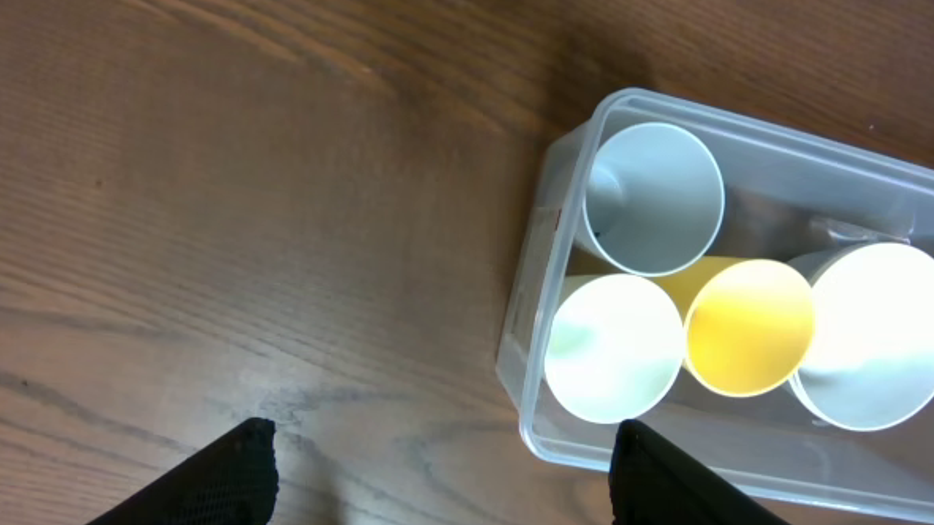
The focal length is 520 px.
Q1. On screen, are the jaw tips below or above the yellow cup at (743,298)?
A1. Below.

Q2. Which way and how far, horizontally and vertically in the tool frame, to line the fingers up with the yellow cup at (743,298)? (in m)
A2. right: 0.168, down: 0.068

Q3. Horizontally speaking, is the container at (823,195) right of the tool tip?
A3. Yep.

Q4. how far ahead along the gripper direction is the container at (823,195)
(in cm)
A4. 24.5

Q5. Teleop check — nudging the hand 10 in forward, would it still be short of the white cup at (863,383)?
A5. Nope.

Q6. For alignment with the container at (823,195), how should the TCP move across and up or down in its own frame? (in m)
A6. right: 0.248, down: 0.032

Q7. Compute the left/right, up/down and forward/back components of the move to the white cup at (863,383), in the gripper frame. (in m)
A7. right: 0.283, down: 0.148, forward: 0.200

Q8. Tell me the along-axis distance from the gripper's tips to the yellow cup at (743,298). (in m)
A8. 0.174

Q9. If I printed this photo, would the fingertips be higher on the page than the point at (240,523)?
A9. Yep.

